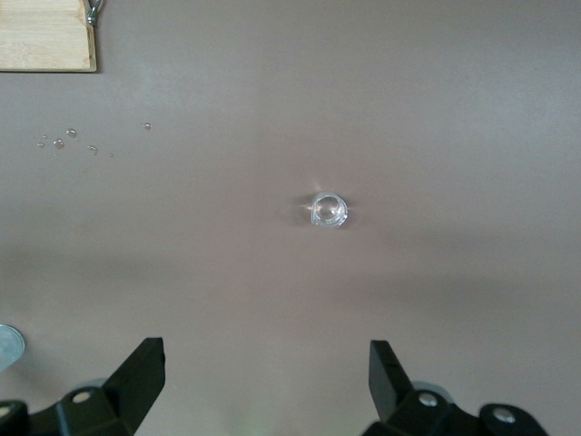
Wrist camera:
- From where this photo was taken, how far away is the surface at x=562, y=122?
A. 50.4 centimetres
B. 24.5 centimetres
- A
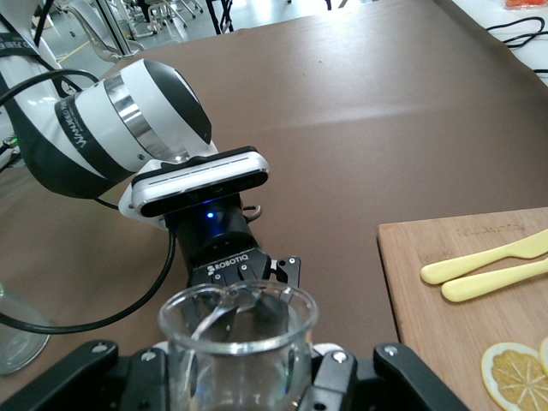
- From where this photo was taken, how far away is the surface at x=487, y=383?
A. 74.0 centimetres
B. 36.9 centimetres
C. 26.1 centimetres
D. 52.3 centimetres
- C
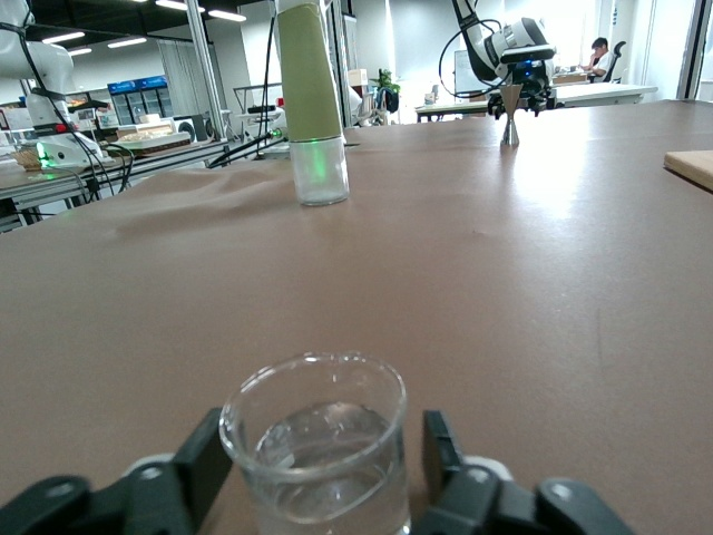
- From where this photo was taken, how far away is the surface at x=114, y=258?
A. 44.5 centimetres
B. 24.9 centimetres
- A
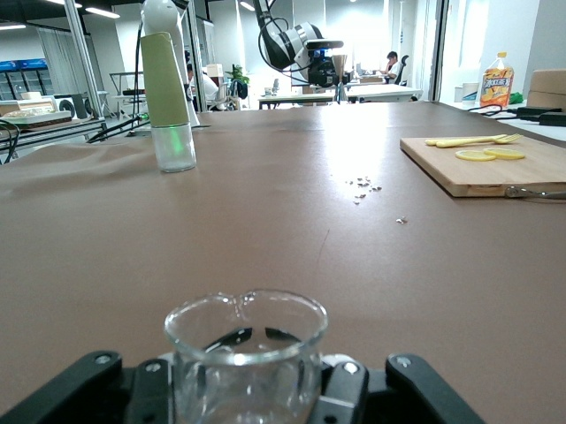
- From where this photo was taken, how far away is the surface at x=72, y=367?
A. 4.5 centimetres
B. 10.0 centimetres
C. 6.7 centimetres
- B
